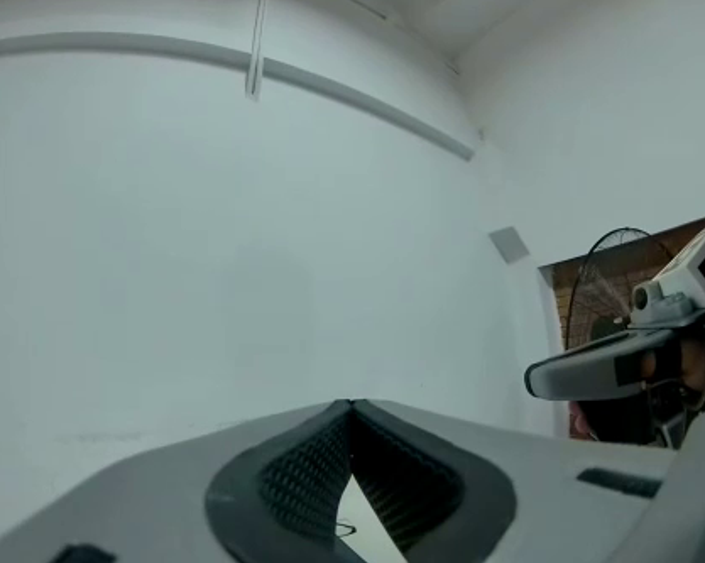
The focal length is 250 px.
Input: Tell me the distance between the camera and pixel (230,63).
(1) 67.7 centimetres (2) 44.9 centimetres
Output: (1)
Input: Does pixel (225,210) fall at a range of less than 100 centimetres from the camera?
(1) No (2) Yes
Output: (2)
Input: At what distance from the camera does pixel (550,224) appear?
(1) 118.8 centimetres (2) 221.9 centimetres (3) 63.6 centimetres
Output: (1)
Input: From pixel (536,107), how far is pixel (479,205)?
(1) 44.2 centimetres (2) 136.2 centimetres (3) 239.3 centimetres (4) 77.6 centimetres
Output: (4)
Input: Please give distance of pixel (541,97) from pixel (411,403).
(1) 85.1 centimetres (2) 186.6 centimetres (3) 409.0 centimetres
Output: (2)
Input: At what distance from the camera does pixel (541,97) appear?
(1) 116.4 centimetres (2) 201.2 centimetres
Output: (1)
Input: If I'm looking through this camera, how far away is pixel (479,205)?
(1) 1222.3 centimetres (2) 281.3 centimetres (3) 586.4 centimetres (4) 135.0 centimetres
Output: (4)
